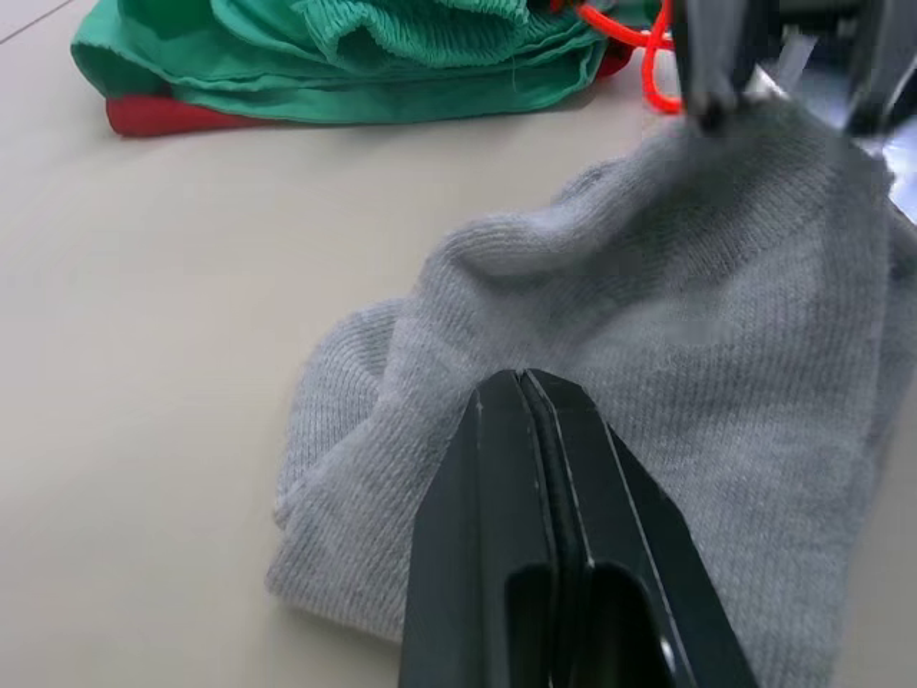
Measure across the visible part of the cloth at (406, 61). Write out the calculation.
True size ≈ 21.4 cm
Opposite edges: (76, 61), (599, 61)
Apparent size = 599 − 76 = 523 px
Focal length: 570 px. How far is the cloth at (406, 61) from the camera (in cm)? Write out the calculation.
Distance = focal length × true size / apparent size = 570 × 21.4 / 523 = 23.3 cm
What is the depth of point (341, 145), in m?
0.239
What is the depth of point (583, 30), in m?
0.245
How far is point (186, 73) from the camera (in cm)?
23.4
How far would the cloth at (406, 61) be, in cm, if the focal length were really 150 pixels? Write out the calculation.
Distance = focal length × true size / apparent size = 150 × 21.4 / 523 = 6.1 cm
